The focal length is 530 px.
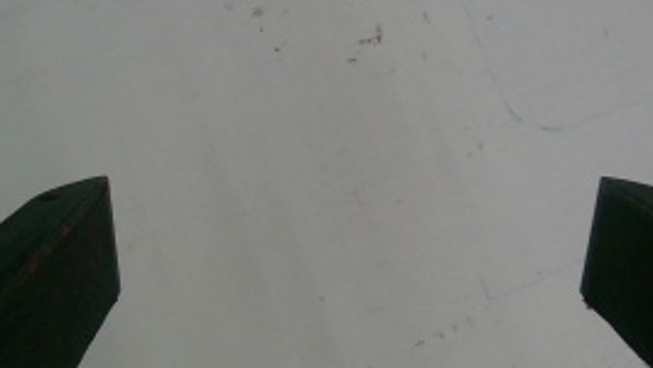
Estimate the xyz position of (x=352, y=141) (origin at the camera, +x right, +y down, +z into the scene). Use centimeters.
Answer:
(1.3, -2.3, 28.7)

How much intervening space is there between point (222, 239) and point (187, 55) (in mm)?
97

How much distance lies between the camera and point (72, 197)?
8.6cm

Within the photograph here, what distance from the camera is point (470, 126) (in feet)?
0.993

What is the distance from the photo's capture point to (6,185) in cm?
24.9

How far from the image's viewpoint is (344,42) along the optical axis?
292 mm

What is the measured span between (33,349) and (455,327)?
25.1 centimetres

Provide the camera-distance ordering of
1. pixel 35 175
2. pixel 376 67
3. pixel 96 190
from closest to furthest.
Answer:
pixel 96 190 < pixel 35 175 < pixel 376 67

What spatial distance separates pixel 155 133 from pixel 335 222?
0.337ft

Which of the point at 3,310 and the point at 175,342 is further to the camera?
the point at 175,342

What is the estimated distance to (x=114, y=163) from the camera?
261 mm

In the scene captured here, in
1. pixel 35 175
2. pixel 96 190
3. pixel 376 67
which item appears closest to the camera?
pixel 96 190

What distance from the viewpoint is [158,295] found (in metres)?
0.259

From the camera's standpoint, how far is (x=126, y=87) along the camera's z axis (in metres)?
0.265

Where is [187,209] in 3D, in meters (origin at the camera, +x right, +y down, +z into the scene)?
(-0.070, 0.013, 0.266)

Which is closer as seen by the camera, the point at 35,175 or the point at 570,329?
the point at 35,175

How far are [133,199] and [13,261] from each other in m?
0.203

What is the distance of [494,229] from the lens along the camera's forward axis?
299 mm

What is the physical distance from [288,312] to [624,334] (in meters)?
0.196

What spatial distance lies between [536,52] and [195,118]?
0.201 meters

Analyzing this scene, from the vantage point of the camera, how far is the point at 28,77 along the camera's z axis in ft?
0.839

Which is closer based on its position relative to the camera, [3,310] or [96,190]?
[3,310]

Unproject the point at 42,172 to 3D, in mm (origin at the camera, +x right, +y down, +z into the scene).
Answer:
(-139, -5, 253)
